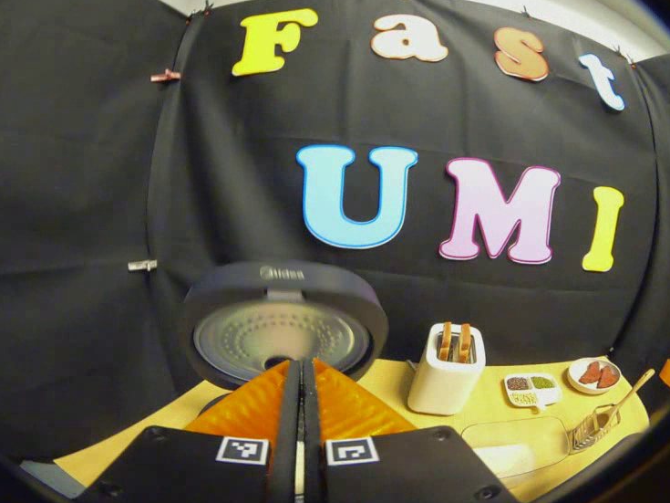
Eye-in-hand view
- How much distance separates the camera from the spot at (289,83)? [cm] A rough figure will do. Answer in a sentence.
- Measured from the camera, the spot at (289,83) is 76 cm away.
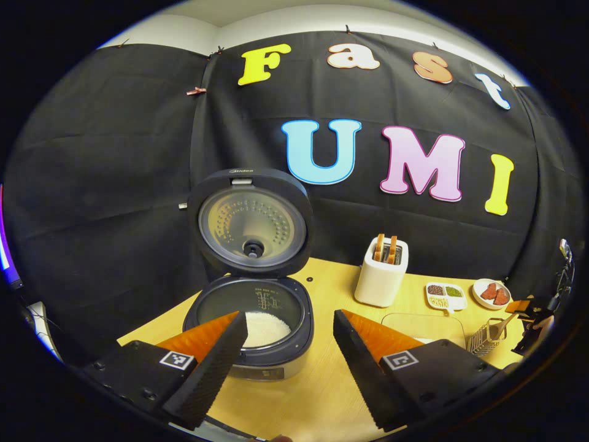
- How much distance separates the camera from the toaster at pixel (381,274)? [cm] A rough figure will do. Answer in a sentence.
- Measured from the camera, the toaster at pixel (381,274) is 46 cm away.
